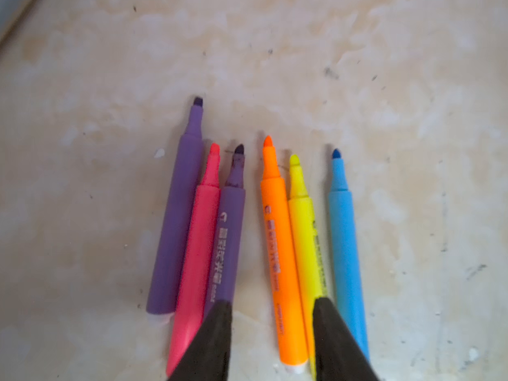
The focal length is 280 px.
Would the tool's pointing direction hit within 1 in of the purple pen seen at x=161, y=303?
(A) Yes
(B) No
B
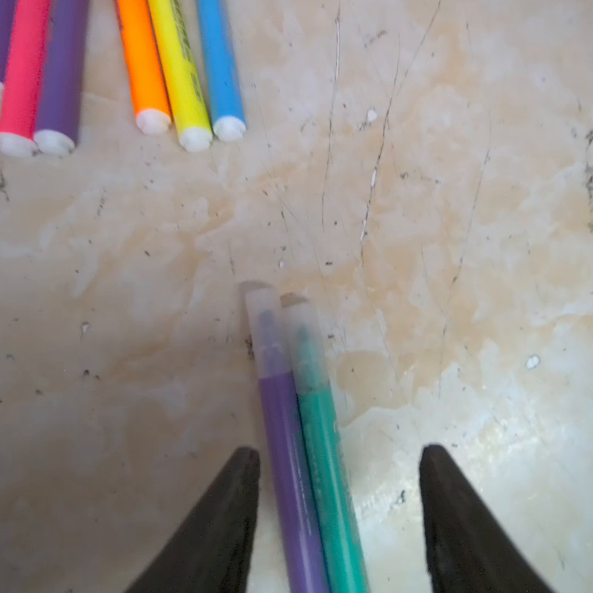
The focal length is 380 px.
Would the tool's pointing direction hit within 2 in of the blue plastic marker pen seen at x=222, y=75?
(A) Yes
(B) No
B
